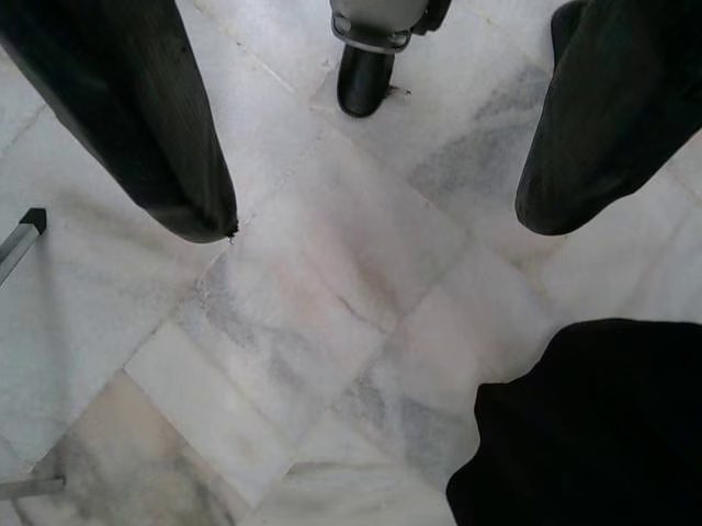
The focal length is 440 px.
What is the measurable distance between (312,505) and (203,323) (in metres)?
0.349

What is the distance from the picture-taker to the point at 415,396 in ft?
2.284

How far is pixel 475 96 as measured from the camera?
626 millimetres

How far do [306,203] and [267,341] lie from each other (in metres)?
0.218

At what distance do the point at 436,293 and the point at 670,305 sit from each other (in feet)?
1.217

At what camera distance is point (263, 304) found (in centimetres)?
66.8

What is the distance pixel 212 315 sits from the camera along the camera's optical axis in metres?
0.667

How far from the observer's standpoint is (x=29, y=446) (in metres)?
0.690

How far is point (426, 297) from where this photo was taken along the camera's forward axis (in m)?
0.673

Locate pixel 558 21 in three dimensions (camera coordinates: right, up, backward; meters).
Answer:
(0.283, 0.331, -0.597)

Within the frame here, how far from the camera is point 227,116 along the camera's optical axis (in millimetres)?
621

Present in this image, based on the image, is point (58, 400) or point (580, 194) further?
point (58, 400)

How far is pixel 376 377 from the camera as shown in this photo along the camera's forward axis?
690 mm

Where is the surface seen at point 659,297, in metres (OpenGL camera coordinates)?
(0.481, -0.049, -0.682)

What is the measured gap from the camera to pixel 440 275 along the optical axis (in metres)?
0.668

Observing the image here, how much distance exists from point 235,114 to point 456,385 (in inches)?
20.62

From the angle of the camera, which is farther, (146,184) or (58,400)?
(58,400)

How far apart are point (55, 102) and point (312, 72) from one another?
610 millimetres

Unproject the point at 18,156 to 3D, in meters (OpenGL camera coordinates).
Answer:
(-0.470, 0.156, -0.626)

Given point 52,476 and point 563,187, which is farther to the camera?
point 52,476

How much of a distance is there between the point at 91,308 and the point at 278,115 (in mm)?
399
